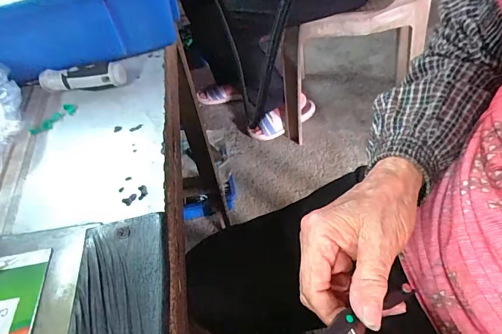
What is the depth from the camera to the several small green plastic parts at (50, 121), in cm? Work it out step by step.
Edges: (30, 134), (74, 105)
True size parallel to the image plane ~ 4.7 cm
Size in pixels = sqrt((74 - 30)**2 + (134 - 105)**2) = 53 px
Focal length ~ 340 px
Distance from the camera = focal length * true size / size in pixels = 340 * 4.7 / 53 = 30.2 cm
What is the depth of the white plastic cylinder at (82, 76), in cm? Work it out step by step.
Edges: (38, 80), (126, 72)
True size parallel to the image plane ~ 8.3 cm
Size in pixels = sqrt((126 - 38)**2 + (80 - 72)**2) = 88 px
Distance from the camera = focal length * true size / size in pixels = 340 * 8.3 / 88 = 32.1 cm
